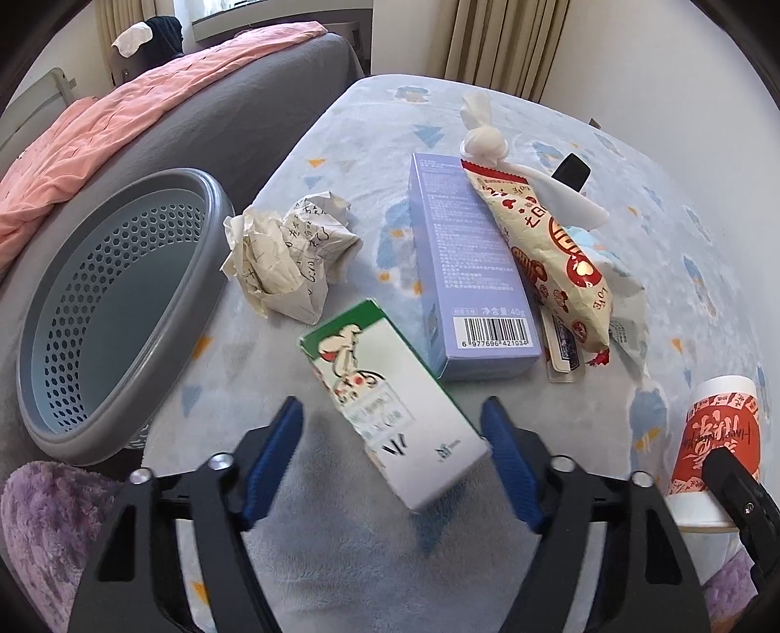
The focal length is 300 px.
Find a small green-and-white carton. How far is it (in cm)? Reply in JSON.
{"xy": [423, 445], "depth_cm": 10.0}
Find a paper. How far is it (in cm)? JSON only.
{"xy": [282, 262], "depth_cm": 12.5}
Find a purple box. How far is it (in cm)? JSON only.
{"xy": [480, 328], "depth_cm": 11.8}
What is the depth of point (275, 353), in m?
0.141
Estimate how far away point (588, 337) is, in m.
0.107
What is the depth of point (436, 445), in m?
0.100
